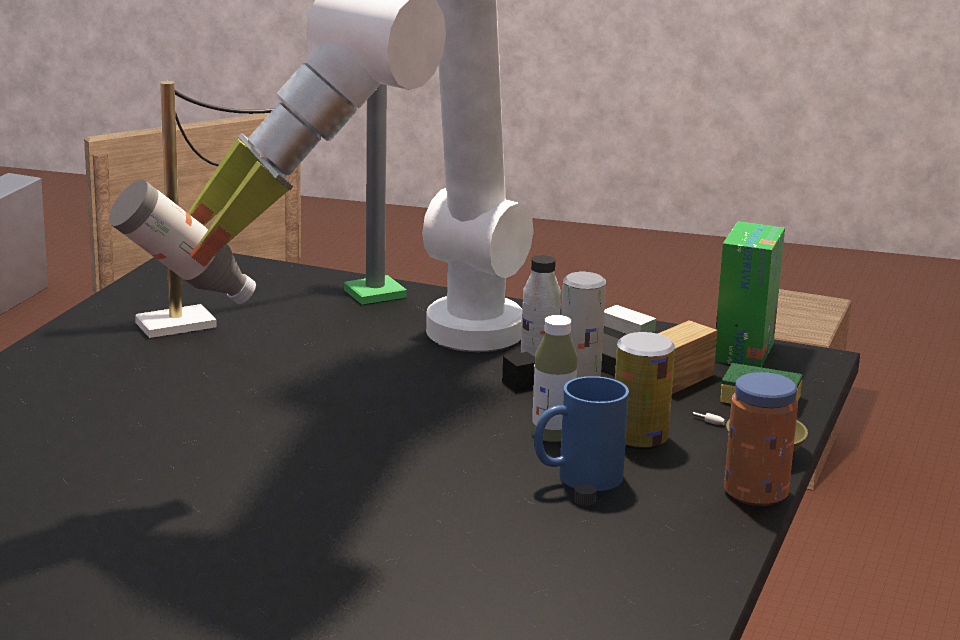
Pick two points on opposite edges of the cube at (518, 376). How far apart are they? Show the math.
Actual size ≈ 4.6 cm
Opposite edges: (518, 353), (518, 390)
Size in the image = 390 - 353 = 37 px
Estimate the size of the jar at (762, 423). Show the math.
Actual size ≈ 14.3 cm
Opposite edges: (755, 505), (767, 373)
Size in the image = √((767 - 755)² + (505 - 373)²) = 133 px
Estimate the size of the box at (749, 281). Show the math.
Actual size ≈ 17.8 cm
Opposite edges: (741, 363), (755, 224)
Size in the image = √((755 - 741)² + (363 - 224)²) = 140 px
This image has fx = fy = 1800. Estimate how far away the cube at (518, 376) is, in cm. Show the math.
Depth = focal length · actual size / size in the image = 1800 · 4.6 / 37 = 223.8 cm
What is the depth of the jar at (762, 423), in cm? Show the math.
Depth = focal length · actual size / size in the image = 1800 · 14.3 / 133 = 193.5 cm
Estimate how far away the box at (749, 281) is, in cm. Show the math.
Depth = focal length · actual size / size in the image = 1800 · 17.8 / 140 = 228.9 cm
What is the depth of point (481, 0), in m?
2.149
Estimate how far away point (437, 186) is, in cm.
555.3
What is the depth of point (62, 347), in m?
2.299
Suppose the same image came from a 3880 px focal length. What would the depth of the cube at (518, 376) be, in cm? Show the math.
Depth = focal length · actual size / size in the image = 3880 · 4.6 / 37 = 482.4 cm
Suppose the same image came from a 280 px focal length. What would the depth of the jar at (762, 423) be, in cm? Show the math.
Depth = focal length · actual size / size in the image = 280 · 14.3 / 133 = 30.1 cm
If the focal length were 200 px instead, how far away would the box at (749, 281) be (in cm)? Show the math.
Depth = focal length · actual size / size in the image = 200 · 17.8 / 140 = 25.4 cm
